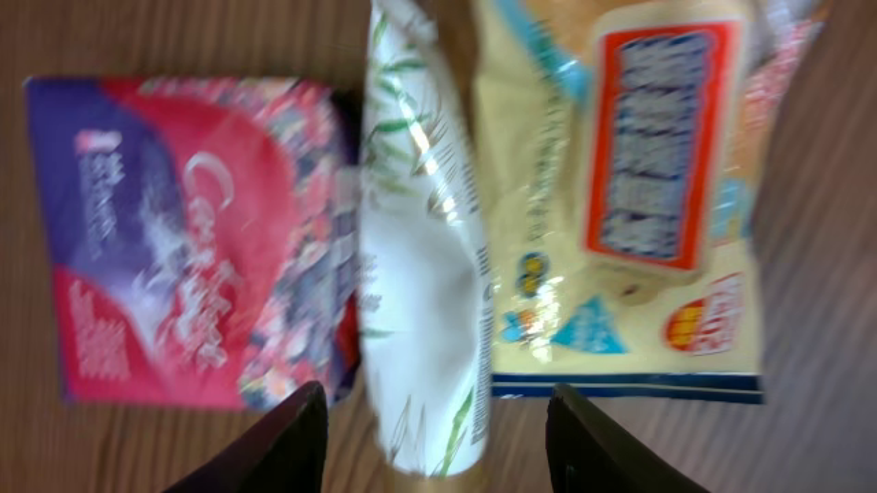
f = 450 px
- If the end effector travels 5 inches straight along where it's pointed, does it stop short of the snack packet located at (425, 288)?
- No.
